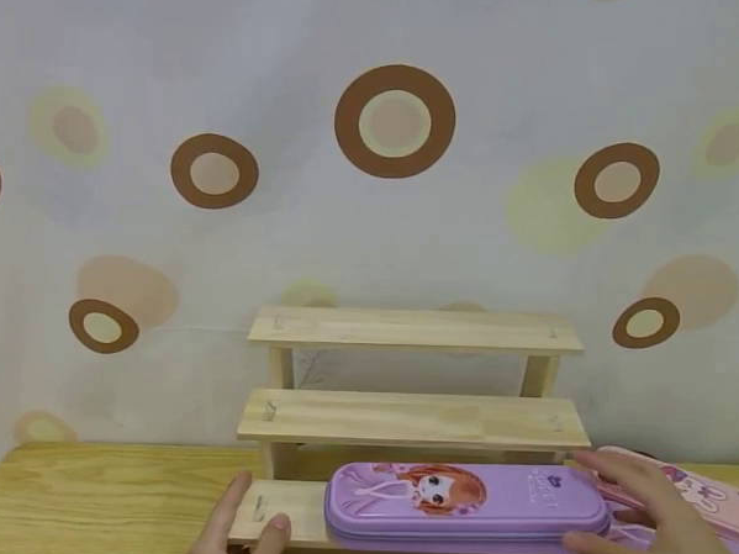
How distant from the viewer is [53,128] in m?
0.509

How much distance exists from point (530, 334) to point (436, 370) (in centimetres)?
12.6

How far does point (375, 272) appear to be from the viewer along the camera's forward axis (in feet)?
1.990

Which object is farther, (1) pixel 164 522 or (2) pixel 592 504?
(1) pixel 164 522

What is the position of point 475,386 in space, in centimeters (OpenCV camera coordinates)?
(11.2, 12.8, 63.6)

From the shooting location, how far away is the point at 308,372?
0.659 m

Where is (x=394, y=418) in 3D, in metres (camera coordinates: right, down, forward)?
(0.022, 0.137, 0.523)

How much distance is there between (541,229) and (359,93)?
225mm

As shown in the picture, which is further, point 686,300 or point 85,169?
point 686,300

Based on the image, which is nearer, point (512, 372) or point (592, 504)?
point (592, 504)

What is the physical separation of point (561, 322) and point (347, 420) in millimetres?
219

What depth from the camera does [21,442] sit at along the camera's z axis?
69.7 centimetres

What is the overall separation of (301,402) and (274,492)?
0.088m

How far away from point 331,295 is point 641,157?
0.313 meters

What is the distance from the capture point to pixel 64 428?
2.313ft

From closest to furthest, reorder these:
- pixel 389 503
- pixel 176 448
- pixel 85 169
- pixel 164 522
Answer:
pixel 389 503, pixel 85 169, pixel 164 522, pixel 176 448

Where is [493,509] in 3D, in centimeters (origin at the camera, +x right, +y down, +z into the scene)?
(9.4, 19.5, 44.9)

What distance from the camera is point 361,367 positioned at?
25.46 inches

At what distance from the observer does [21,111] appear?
496mm

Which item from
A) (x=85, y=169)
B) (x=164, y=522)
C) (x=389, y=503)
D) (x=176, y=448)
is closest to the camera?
(x=389, y=503)

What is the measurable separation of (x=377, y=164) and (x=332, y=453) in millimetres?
392

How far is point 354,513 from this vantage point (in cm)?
44.9

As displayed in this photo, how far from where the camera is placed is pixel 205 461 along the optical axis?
70.2 cm
